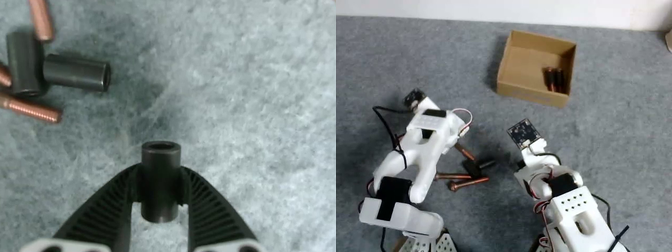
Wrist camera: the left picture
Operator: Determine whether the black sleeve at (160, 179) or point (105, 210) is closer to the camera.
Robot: point (105, 210)
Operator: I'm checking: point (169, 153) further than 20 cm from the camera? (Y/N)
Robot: N
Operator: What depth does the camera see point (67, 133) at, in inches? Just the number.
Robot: 5.9
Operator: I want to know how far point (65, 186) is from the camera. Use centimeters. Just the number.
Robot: 14.7
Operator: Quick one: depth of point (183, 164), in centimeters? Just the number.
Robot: 15.0
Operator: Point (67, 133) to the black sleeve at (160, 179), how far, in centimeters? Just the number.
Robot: 7.2
